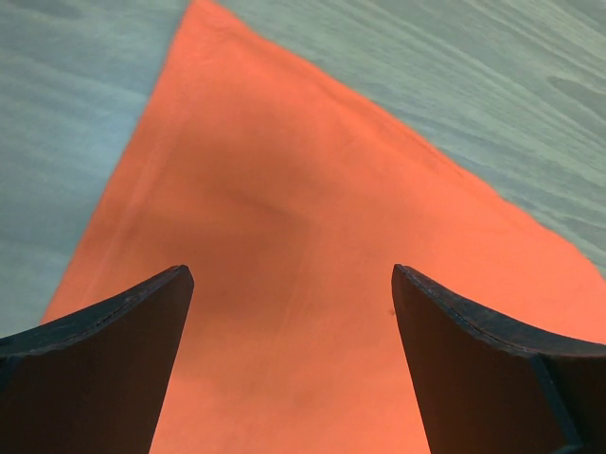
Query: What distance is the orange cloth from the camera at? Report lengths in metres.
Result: Roughly 0.191 m.
